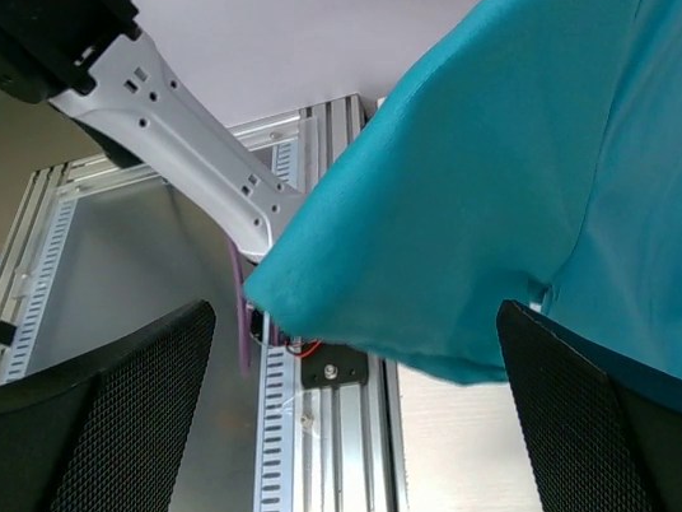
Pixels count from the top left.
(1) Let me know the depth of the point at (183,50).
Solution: ~64.0 centimeters.
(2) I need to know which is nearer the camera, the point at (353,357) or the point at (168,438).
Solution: The point at (168,438).
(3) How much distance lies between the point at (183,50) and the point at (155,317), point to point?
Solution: ~34.2 centimeters.
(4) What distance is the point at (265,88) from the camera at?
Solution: ~69.9 centimeters.
